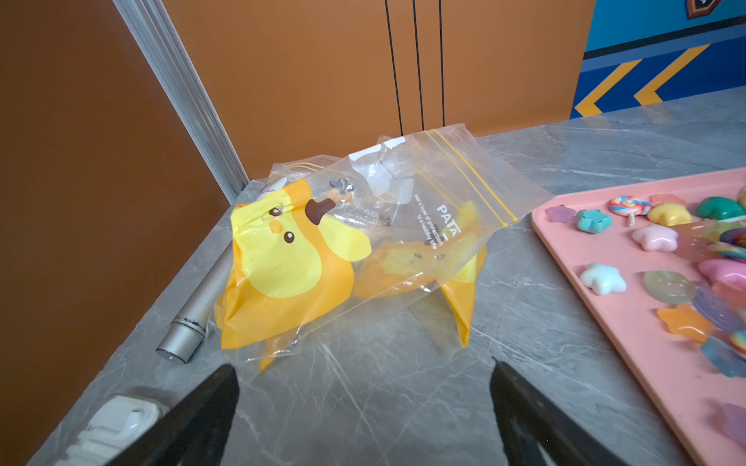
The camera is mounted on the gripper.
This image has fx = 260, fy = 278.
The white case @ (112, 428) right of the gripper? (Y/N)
N
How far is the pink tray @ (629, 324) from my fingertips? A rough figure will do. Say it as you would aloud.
eighteen centimetres
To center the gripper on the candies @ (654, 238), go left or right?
right
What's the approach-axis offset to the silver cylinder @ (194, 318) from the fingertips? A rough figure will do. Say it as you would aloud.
ten centimetres
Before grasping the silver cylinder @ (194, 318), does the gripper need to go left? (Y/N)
Y
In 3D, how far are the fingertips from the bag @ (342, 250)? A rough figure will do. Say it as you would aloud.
ten centimetres
